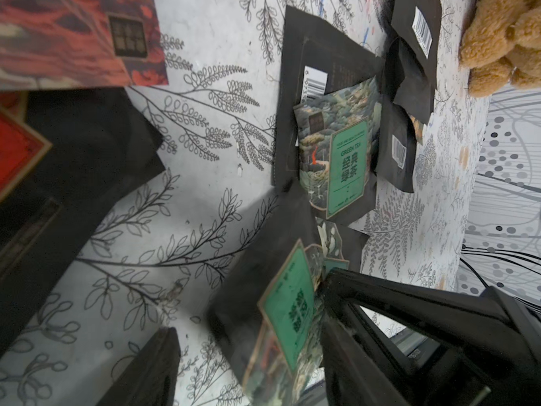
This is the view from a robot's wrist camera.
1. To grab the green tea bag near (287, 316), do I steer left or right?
right
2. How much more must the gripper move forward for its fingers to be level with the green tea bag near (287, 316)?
2.2 centimeters
